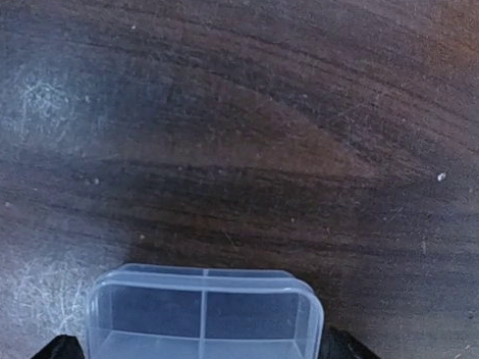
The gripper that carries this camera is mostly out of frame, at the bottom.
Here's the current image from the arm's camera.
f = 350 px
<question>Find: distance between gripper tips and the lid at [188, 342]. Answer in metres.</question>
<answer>Roughly 0.006 m</answer>
